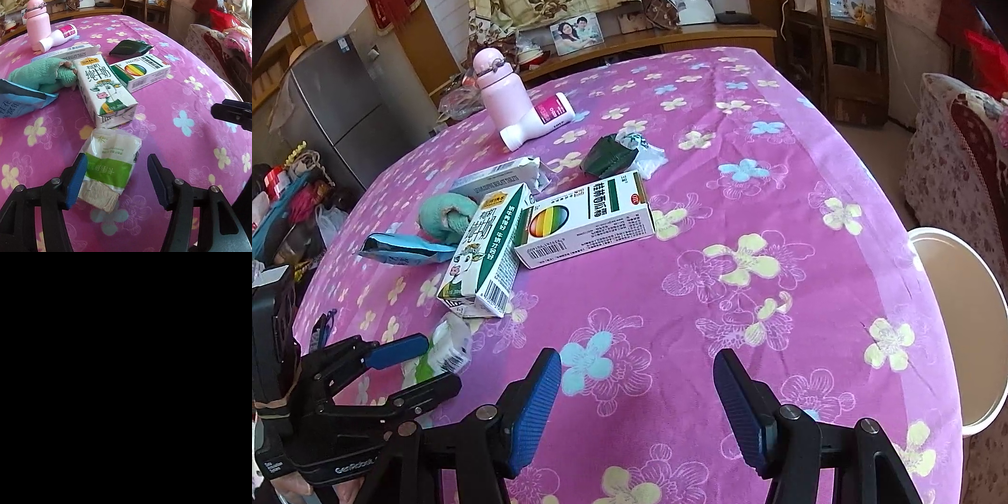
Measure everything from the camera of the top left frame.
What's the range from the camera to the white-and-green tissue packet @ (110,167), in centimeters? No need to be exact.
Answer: I'd say 11 cm.
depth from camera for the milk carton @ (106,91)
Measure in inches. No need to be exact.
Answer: Roughly 5 in.
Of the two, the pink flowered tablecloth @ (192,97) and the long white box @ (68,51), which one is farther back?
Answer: My answer is the pink flowered tablecloth.
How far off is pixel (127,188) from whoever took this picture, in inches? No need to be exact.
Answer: It's about 5 in away.
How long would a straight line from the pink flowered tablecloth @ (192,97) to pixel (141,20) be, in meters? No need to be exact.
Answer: I'd say 1.36 m.
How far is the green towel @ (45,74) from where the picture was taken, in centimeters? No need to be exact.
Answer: I'd say 13 cm.
